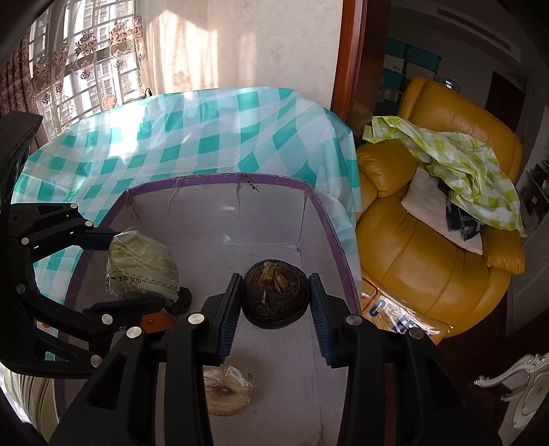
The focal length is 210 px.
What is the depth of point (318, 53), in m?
0.50
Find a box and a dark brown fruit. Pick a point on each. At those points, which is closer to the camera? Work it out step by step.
Box: pixel (220, 180), depth ≈ 24.9 cm
Dark brown fruit: pixel (275, 295), depth ≈ 10.1 cm
Depths: 10.1 < 24.9
Closer: dark brown fruit
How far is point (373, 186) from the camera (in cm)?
71.4
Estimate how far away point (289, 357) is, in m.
0.21
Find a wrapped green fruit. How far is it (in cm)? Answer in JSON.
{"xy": [142, 269], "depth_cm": 12.4}
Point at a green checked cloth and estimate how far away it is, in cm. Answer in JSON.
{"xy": [192, 137], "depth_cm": 50.3}
